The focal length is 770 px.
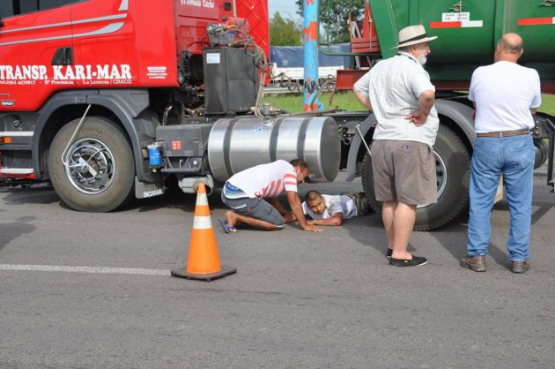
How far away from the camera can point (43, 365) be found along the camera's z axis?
4.04 metres

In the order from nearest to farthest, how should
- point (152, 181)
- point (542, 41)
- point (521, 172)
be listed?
point (521, 172) → point (542, 41) → point (152, 181)

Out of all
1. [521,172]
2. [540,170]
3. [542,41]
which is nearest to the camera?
[521,172]

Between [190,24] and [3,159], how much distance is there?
2.70 meters

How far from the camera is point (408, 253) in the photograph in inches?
232

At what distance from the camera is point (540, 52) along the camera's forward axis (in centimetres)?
684

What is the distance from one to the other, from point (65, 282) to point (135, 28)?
3228 mm

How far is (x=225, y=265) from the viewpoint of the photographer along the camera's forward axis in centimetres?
601

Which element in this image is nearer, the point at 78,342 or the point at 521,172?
the point at 78,342

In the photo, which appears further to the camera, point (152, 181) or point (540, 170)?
point (540, 170)

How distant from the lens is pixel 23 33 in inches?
332

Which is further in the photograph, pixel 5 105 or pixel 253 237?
pixel 5 105

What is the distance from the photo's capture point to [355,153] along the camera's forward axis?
734cm

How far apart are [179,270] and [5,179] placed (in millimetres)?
4450

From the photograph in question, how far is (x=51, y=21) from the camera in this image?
826cm

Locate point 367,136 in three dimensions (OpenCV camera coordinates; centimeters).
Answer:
(87, -46, 738)

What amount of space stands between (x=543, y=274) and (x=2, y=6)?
642cm

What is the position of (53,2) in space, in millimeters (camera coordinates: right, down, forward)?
(-2407, -1953, 8266)

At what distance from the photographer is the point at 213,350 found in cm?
419

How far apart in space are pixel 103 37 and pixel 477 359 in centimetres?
553

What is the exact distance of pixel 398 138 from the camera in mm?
5773

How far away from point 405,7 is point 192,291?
3467 millimetres

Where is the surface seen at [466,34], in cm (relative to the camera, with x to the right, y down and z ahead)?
(171, -135, 697)
